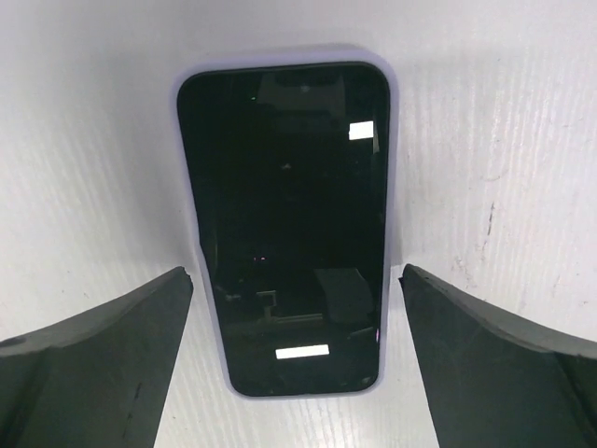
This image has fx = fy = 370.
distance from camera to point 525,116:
13.2cm
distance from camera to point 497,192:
14.6cm
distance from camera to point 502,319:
8.9cm
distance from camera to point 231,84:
11.9cm
